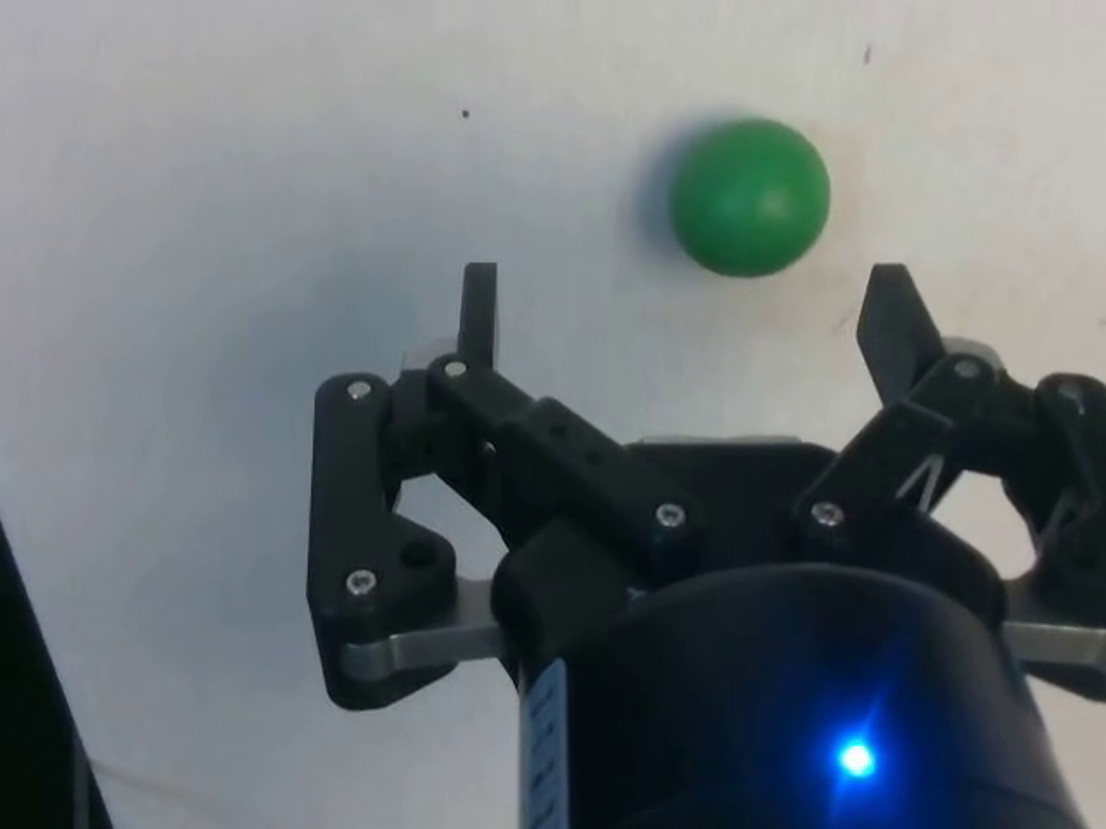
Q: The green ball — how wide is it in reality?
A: 4.4 cm
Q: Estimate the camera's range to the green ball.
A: 27.8 cm
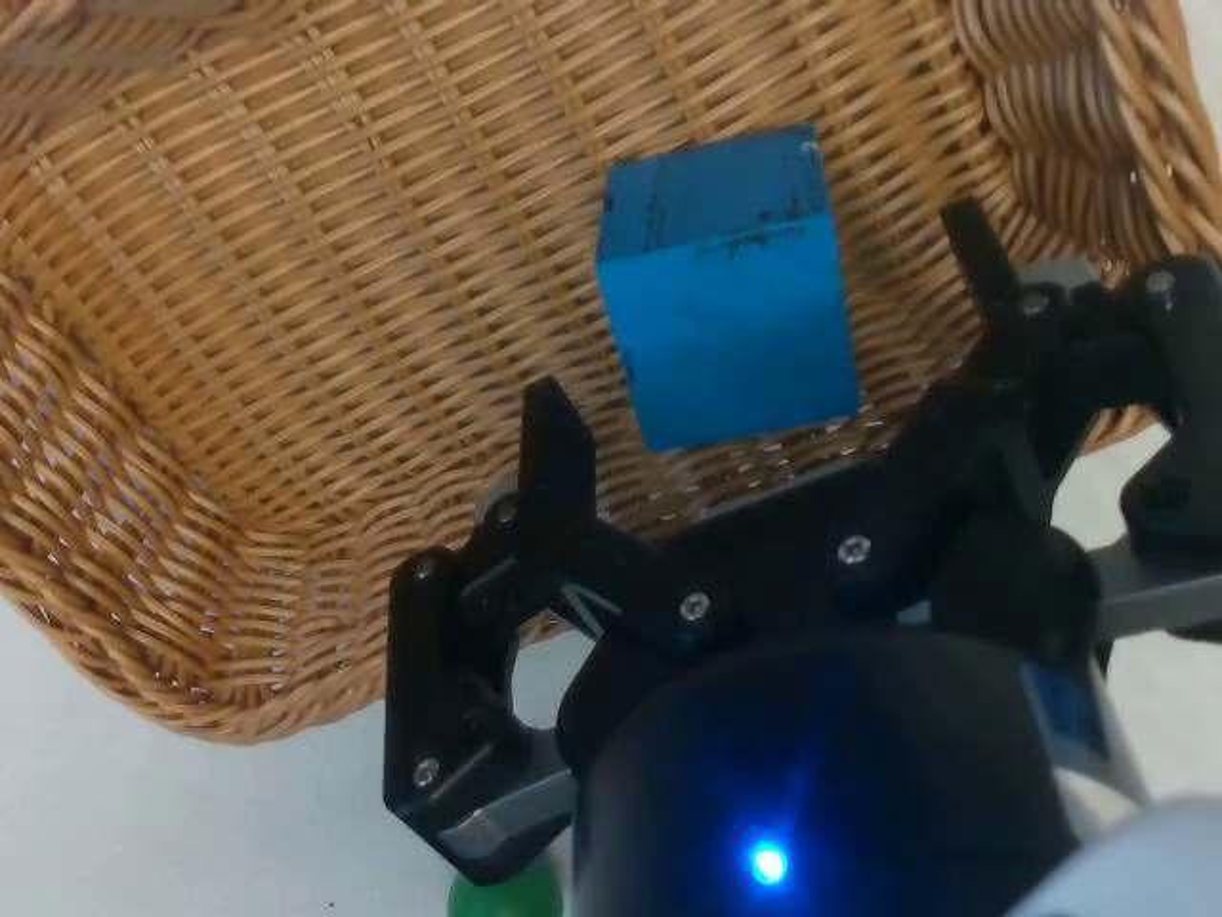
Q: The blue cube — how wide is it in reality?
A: 4.8 cm
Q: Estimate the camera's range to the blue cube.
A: 23.9 cm
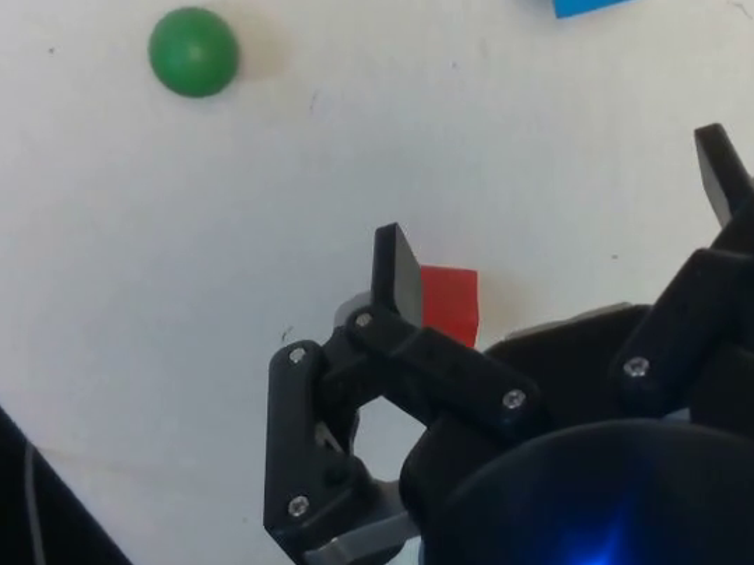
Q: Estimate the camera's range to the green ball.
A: 41.3 cm
